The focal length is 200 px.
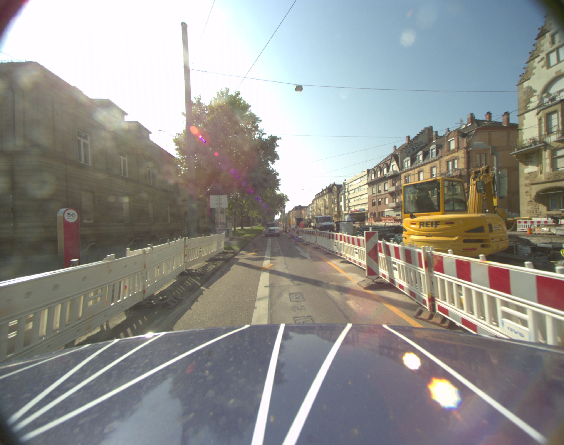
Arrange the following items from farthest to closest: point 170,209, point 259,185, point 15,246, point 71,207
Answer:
1. point 259,185
2. point 170,209
3. point 71,207
4. point 15,246

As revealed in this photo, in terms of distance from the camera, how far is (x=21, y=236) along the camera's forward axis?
10.3m

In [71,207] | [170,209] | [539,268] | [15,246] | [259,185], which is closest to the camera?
[539,268]

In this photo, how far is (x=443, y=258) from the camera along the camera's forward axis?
453 cm

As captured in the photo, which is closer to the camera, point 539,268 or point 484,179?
point 539,268

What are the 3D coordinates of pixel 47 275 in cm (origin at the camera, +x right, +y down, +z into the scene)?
(-788, 171, 661)

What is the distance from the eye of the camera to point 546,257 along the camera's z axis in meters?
5.77

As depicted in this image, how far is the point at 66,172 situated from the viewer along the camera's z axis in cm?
1164

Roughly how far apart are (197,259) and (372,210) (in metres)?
56.3

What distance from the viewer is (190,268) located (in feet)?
21.0

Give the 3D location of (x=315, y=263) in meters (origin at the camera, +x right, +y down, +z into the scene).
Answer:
(1.34, 1.58, 8.16)

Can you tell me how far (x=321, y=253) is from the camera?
10.6 meters

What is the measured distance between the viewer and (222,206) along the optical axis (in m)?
11.6

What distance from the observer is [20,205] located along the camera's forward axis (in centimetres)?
1025

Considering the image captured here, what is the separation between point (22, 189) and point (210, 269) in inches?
462

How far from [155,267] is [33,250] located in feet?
38.4

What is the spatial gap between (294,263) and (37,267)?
10.6m

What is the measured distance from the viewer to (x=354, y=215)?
7152 cm

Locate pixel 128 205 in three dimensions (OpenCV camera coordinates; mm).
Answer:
(-13212, -1684, 16963)

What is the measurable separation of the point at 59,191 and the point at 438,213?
17.7 metres

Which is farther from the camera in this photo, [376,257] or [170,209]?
[170,209]

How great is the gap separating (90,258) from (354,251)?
40.6ft
